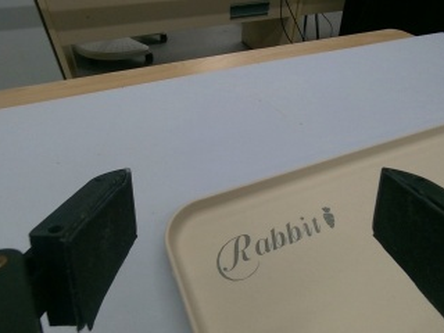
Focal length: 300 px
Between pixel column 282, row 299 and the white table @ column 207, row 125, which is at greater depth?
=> the white table @ column 207, row 125
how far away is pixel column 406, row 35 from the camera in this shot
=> 0.607 metres
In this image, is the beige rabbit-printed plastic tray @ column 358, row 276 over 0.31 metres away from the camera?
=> no
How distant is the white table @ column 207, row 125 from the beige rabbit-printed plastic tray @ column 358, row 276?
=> 0.207 metres
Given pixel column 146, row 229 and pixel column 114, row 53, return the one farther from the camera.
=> pixel column 114, row 53
